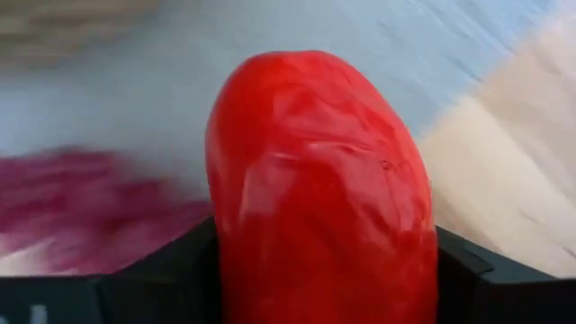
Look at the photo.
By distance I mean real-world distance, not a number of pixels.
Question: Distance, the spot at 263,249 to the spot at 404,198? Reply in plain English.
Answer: The spot at 404,198 lies at a distance from the spot at 263,249 of about 3.3cm.

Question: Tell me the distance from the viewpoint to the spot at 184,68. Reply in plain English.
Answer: From the viewpoint of this photo, the spot at 184,68 is 15.5cm away.

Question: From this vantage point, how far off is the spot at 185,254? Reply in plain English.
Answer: The picture puts the spot at 185,254 at a depth of 6.6cm.

